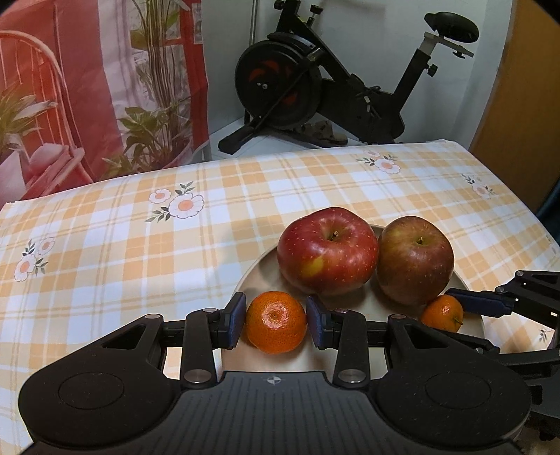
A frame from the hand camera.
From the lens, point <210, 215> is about 25.3 cm away.
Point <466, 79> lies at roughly 78.1 cm from the camera.
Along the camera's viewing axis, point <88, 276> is 19.7 cm out.
